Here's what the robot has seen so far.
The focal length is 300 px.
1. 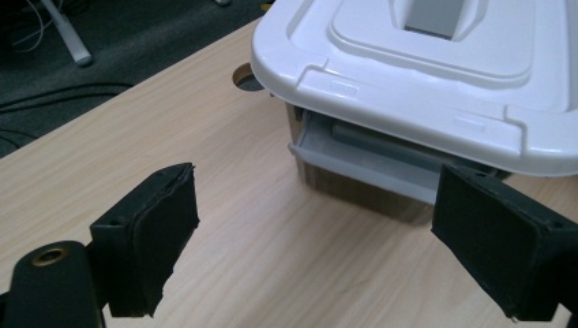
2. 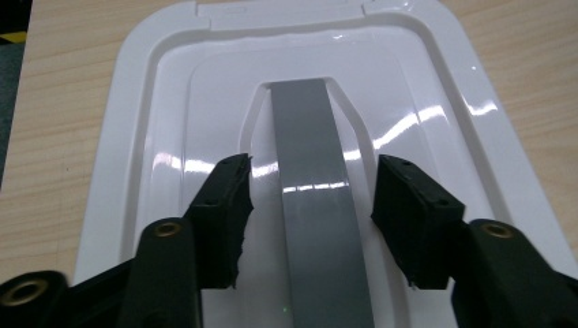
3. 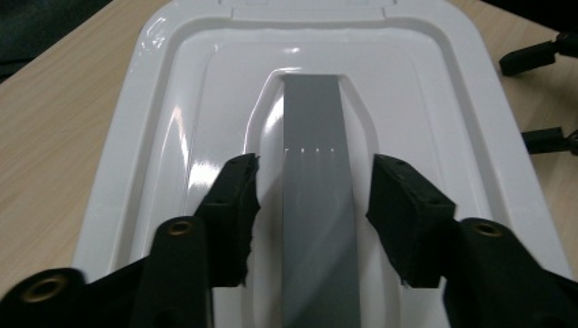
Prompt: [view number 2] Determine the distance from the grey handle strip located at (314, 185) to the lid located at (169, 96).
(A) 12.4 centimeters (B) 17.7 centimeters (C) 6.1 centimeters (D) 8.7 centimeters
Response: D

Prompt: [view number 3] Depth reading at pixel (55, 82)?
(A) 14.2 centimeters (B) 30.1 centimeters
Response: B

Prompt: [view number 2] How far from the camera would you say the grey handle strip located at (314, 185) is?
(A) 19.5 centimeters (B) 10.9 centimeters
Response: B

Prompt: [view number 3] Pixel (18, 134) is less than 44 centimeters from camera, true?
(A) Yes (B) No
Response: A

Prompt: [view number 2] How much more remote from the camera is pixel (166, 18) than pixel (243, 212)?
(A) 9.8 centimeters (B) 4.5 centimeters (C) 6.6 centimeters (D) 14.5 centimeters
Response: C

